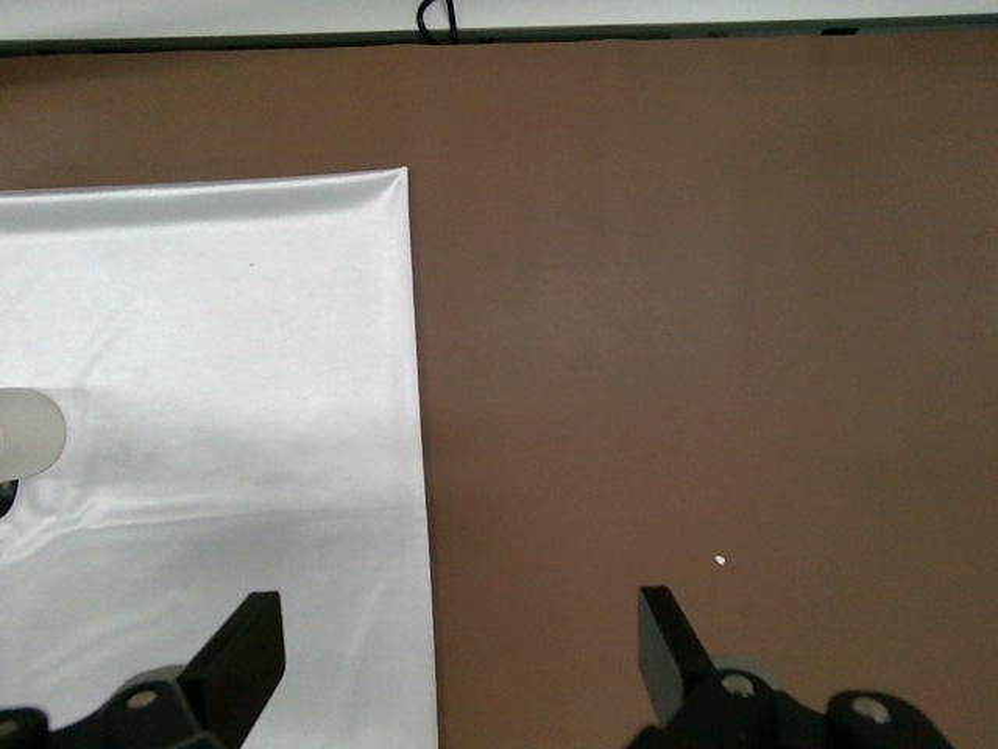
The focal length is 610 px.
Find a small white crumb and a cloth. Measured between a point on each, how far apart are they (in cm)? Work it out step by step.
Small white crumb: pixel (719, 560), depth ≈ 61.7 cm
Cloth: pixel (203, 359), depth ≈ 59.9 cm
Gap across the image ≈ 56.0 cm
Depth gap = 61.7 − 59.9 = 1.8 cm
Distance = √(gap across the image² + depth gap²) = √(56.0² + 1.8²) = 56.0 cm
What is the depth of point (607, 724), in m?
0.619
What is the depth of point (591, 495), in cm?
61.3
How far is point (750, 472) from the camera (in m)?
0.615
